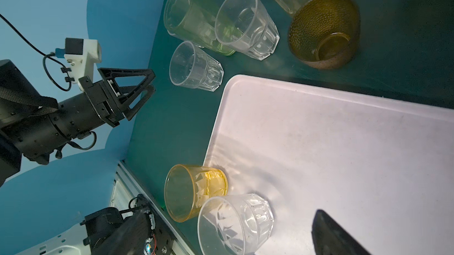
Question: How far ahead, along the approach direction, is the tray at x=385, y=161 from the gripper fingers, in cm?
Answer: 10.8 centimeters.

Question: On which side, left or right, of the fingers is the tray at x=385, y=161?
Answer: Right.

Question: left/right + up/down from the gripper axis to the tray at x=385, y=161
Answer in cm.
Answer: Right 18.2 centimeters, down 4.7 centimeters.

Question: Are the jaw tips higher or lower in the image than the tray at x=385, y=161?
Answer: Lower.

